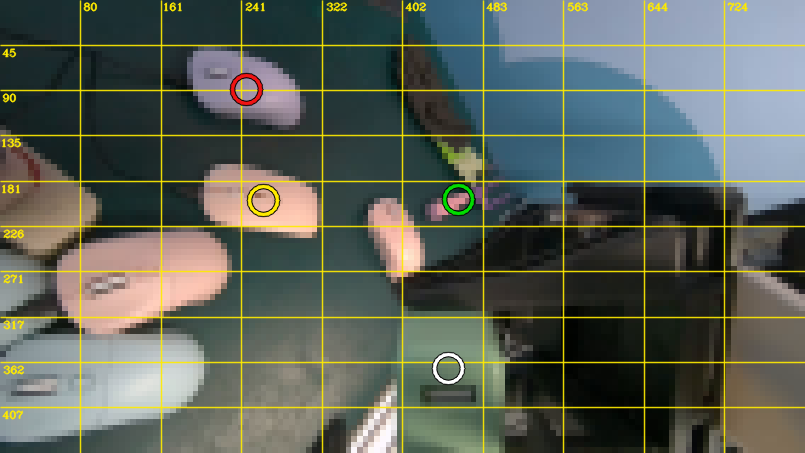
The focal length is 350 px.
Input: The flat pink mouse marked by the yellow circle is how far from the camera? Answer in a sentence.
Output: The range from the camera to the flat pink mouse marked by the yellow circle is 32.6 centimetres.
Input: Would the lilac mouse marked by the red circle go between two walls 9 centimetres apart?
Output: yes
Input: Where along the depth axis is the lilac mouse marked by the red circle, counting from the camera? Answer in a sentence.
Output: The picture puts the lilac mouse marked by the red circle at a depth of 33.0 centimetres.
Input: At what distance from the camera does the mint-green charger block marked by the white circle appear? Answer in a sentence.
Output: Measured from the camera, the mint-green charger block marked by the white circle is 8.4 centimetres away.
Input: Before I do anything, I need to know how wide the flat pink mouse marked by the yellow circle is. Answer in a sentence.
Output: The flat pink mouse marked by the yellow circle has a width of 5.5 centimetres.
